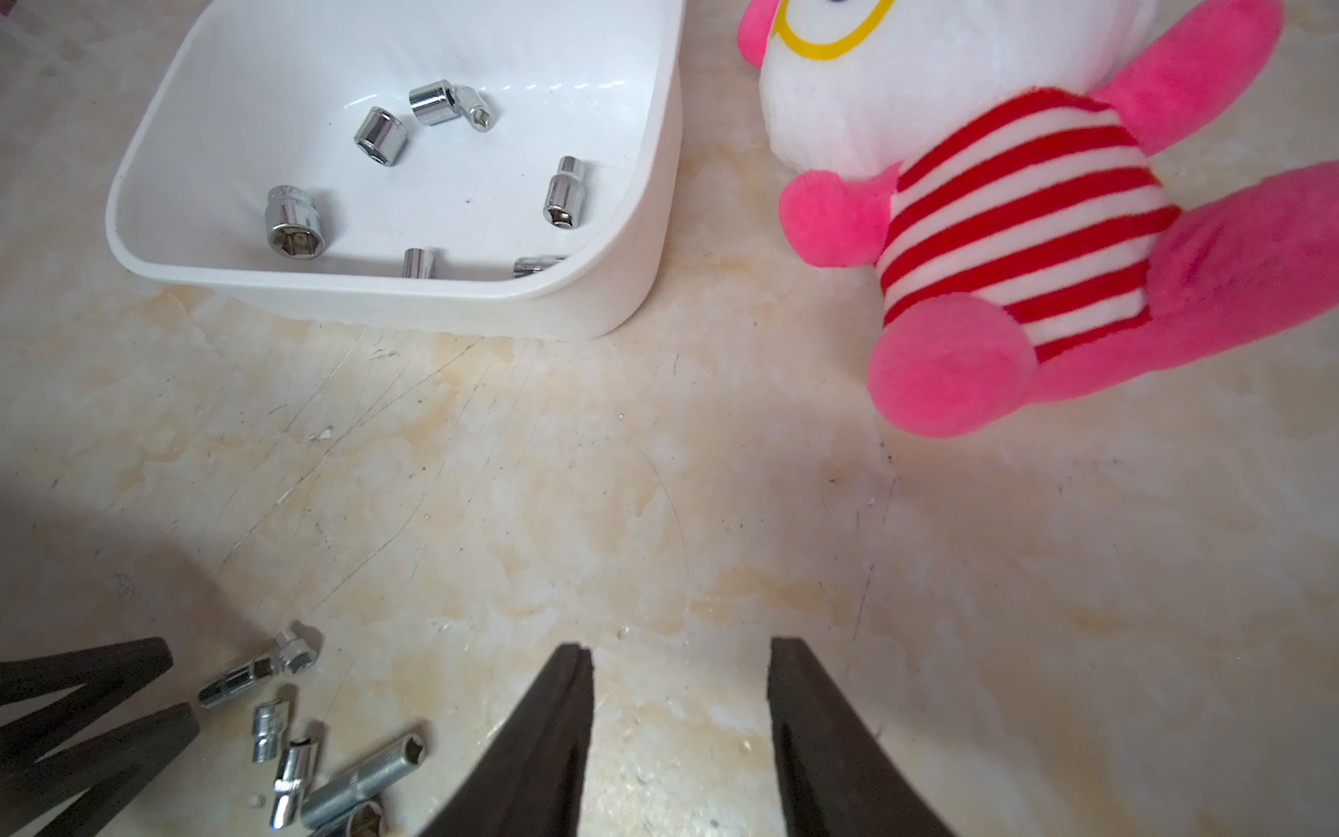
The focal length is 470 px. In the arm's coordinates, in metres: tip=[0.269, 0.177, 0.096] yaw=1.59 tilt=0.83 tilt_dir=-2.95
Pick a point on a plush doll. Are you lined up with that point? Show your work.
Plush doll: at (1015, 231)
Where the gripper would land if it went straight down: (716, 641)
Error right in the picture: about 0.094 m
Error up in the picture: about 0.106 m
Picture right, in the arm's axes = (cos(yaw), sin(yaw)) = (cos(1.59), sin(1.59)) = (-0.019, 1.000)
Picture up, in the arm's axes = (-sin(yaw), cos(yaw)) = (-1.000, -0.019)
Move = error right * picture right + error up * picture up = 0.094 * (-0.019, 1.000) + 0.106 * (-1.000, -0.019) = (-0.108, 0.092) m
Goal = tip + move = (0.269, 0.177) + (-0.108, 0.092) = (0.161, 0.269) m
Distance to move = sqrt((-0.108)^2 + 0.092^2) = 0.142 m
Lined up (within 0.02 m)? 0.142 >= 0.02, so no
